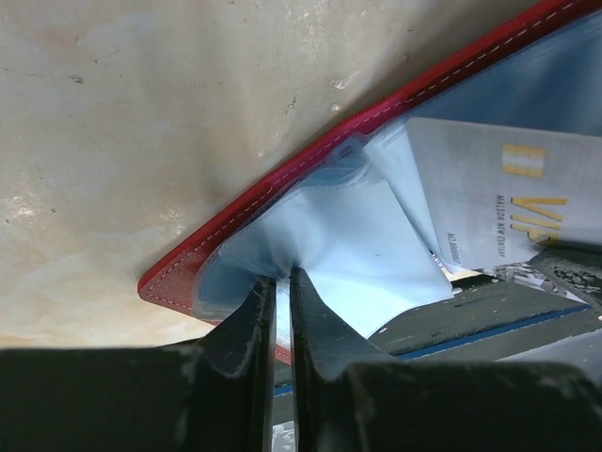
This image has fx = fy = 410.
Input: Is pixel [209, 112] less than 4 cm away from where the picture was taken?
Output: nope
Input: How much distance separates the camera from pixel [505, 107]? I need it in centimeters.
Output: 10.2 cm
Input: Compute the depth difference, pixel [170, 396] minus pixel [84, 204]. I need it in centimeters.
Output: -5.7 cm
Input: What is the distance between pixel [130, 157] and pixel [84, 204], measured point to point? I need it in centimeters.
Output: 1.9 cm
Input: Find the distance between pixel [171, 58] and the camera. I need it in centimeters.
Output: 8.1 cm
